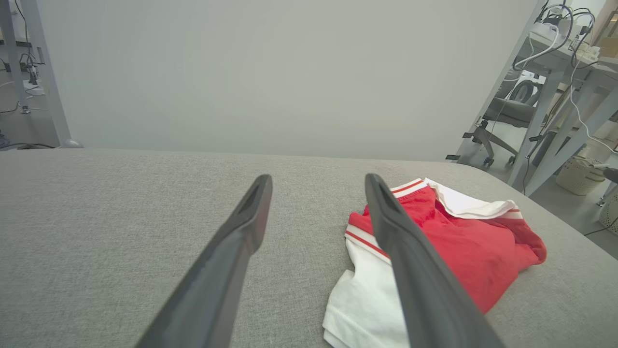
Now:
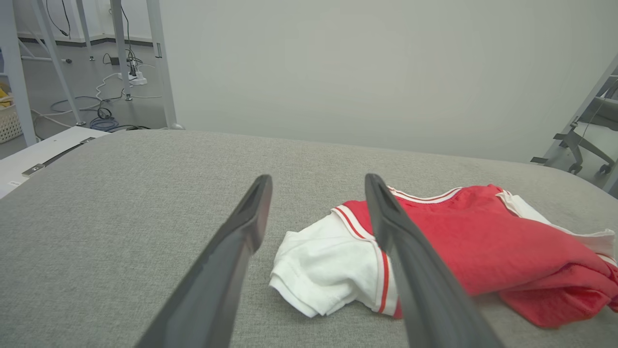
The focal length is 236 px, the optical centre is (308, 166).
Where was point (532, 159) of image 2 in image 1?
[446, 157]
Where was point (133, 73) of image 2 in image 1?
[33, 82]
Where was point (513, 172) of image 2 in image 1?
[423, 172]
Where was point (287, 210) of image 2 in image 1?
[170, 240]
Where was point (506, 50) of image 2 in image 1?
[413, 59]
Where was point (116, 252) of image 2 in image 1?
out of view
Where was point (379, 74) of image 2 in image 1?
[298, 81]
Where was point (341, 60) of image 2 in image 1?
[258, 67]
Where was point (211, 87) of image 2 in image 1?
[110, 97]
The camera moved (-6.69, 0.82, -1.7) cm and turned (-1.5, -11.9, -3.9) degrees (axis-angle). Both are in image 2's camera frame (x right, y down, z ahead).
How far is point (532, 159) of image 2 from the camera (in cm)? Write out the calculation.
In image 1: (446, 157)
Lens distortion: too large to triangulate
Depth by eye ≈ 76.0 cm
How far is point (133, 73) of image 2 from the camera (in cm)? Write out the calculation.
In image 1: (33, 82)
Lens distortion: too large to triangulate
Depth by eye ≈ 160.5 cm
